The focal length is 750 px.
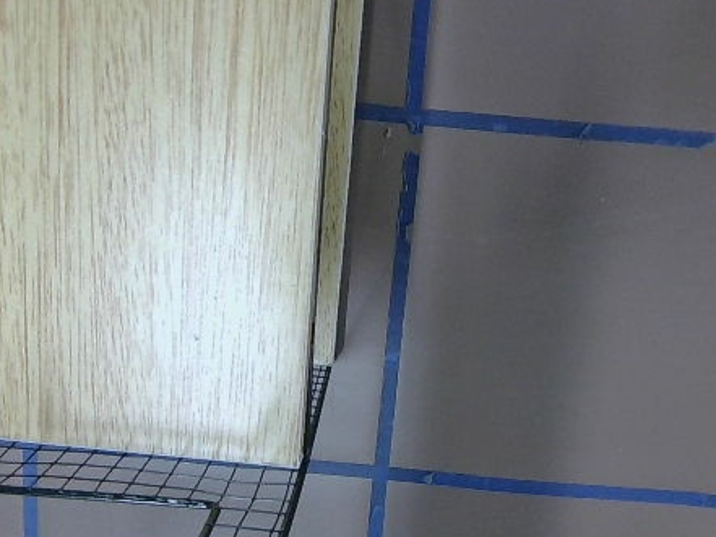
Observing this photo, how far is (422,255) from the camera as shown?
18.88 inches

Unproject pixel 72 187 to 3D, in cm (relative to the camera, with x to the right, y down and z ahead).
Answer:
(-12.1, -3.4, 32.4)

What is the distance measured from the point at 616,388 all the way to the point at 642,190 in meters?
0.130

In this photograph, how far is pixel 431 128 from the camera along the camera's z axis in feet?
1.524

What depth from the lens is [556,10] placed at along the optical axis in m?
0.448

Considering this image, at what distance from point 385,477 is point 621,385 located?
0.169 meters

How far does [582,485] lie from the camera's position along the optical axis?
50.5 centimetres

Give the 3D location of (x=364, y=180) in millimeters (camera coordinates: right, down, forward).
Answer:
(4, -55, 472)

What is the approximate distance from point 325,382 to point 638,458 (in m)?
0.218

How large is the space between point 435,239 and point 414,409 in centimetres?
11.6

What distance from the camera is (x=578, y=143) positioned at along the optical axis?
18.20 inches

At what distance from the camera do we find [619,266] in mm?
476

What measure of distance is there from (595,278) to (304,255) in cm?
21.3

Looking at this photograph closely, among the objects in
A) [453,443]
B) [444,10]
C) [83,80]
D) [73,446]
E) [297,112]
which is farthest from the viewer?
[453,443]

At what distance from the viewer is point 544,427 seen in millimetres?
498

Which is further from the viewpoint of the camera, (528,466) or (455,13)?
(528,466)

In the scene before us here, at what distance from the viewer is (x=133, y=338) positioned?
1.109ft

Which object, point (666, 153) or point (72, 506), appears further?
point (72, 506)

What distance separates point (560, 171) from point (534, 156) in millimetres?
19

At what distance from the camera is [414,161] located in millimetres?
469

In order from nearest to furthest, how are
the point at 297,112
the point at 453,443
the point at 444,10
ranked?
1. the point at 297,112
2. the point at 444,10
3. the point at 453,443

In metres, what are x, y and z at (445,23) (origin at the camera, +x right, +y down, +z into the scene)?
(0.052, -0.146, 0.452)

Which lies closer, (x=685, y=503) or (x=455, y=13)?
(x=455, y=13)
